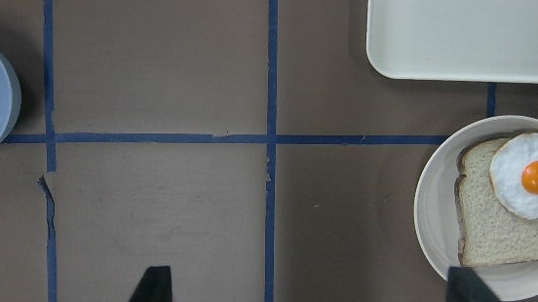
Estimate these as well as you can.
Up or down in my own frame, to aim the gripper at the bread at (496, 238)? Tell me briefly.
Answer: Shift down.
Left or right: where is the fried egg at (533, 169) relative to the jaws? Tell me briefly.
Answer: Easy: right.
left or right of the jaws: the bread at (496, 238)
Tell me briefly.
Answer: My answer: right.
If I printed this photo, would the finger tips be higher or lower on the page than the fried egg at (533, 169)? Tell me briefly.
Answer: In the photo, the finger tips appear lower than the fried egg at (533, 169).
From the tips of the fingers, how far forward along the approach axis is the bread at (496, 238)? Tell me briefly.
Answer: About 31.3 cm.
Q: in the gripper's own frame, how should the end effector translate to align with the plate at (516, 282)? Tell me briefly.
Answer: Shift it 25.1 cm to the right and 16.0 cm down.
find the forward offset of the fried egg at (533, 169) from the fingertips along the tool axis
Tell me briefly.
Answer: I'd say 30.9 cm.
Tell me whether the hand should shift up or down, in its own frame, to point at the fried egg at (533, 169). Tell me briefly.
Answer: The gripper should go down.
